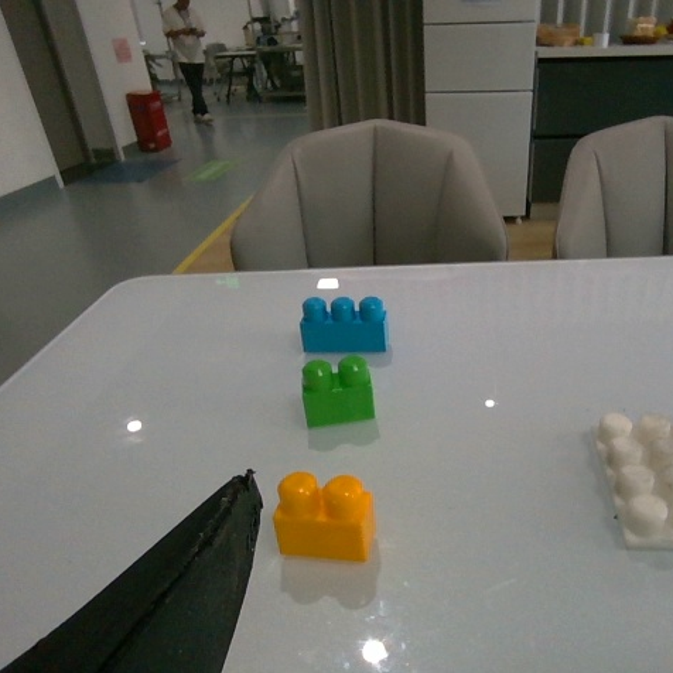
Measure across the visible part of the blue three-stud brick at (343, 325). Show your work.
Real size ≈ 9.6 cm
Edges: (300, 325), (386, 325)
Size in the image = 386 - 300 = 86 px
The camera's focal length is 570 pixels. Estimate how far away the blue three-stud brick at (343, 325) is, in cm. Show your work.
Distance from the camera = focal length · real size / size in the image = 570 · 9.6 / 86 = 63.6 cm
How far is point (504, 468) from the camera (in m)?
0.478
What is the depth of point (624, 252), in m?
1.053
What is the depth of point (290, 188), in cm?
101.4
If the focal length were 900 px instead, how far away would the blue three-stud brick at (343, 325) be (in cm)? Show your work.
Distance from the camera = focal length · real size / size in the image = 900 · 9.6 / 86 = 100.5 cm
